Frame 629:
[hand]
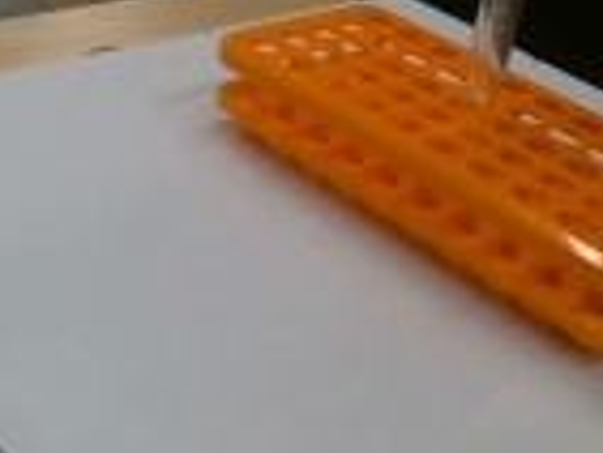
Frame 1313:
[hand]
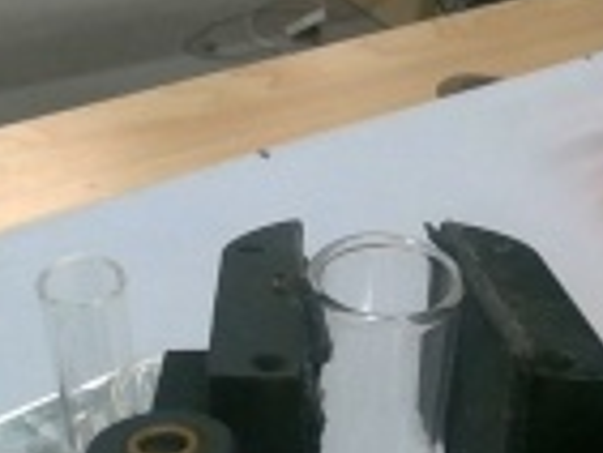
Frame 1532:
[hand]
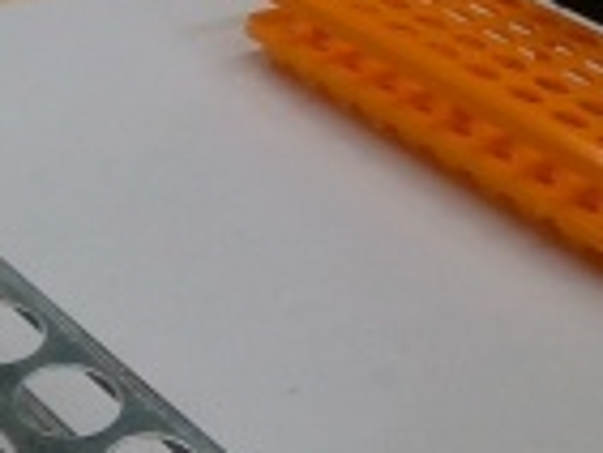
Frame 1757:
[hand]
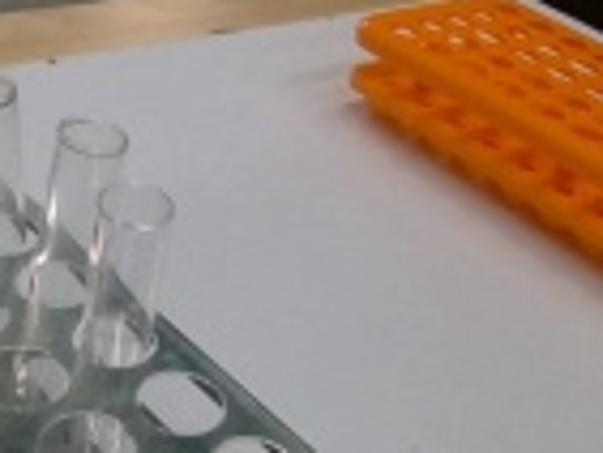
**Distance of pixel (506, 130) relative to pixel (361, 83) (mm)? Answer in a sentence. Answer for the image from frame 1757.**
The 3D distance between pixel (361, 83) and pixel (506, 130) comes to 91 mm.

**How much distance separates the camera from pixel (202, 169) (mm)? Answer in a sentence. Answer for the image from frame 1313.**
The camera's distance to pixel (202, 169) comes out to 419 mm.

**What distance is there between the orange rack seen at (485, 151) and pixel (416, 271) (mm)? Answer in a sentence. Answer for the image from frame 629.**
A string stretched from the orange rack seen at (485, 151) to pixel (416, 271) would measure 60 mm.

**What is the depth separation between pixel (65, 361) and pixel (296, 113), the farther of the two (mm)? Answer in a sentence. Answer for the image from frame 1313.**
The additional distance from the camera to pixel (296, 113), beyond pixel (65, 361), is 305 mm.

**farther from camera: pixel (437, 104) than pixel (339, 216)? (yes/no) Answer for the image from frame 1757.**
Yes

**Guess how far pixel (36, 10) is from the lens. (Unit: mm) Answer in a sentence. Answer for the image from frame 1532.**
The z-distance from the camera to pixel (36, 10) is 481 mm.

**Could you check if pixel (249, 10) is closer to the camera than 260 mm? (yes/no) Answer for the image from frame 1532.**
No

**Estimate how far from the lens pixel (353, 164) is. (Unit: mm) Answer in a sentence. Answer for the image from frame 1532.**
The camera's distance to pixel (353, 164) comes out to 415 mm.

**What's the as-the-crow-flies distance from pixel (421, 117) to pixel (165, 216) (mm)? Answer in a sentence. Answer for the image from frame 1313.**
The segment joining pixel (421, 117) and pixel (165, 216) has a length of 138 mm.

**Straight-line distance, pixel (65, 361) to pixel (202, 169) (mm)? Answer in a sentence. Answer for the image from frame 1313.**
Taking depth into account, pixel (65, 361) and pixel (202, 169) are 264 mm apart.

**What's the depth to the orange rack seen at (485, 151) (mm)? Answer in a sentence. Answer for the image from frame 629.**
The distance between the lens and the orange rack seen at (485, 151) is 409 mm.

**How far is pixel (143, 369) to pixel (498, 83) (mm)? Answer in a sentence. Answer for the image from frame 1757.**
The distance separating pixel (143, 369) and pixel (498, 83) is roughly 291 mm.

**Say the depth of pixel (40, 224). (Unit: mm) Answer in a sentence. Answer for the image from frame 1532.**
The image puts pixel (40, 224) at a depth of 333 mm.

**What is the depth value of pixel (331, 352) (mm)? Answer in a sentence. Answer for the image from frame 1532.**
Pixel (331, 352) has a depth from the camera of 307 mm.

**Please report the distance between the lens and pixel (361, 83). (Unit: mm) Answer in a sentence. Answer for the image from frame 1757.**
The z-distance from the camera to pixel (361, 83) is 480 mm.

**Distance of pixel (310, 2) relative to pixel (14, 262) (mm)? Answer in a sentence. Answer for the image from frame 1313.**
distance from pixel (14, 262) to pixel (310, 2) is roughly 1855 mm

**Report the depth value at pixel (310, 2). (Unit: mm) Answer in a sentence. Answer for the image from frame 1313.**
Relative to the camera, pixel (310, 2) sits at a depth of 2107 mm.

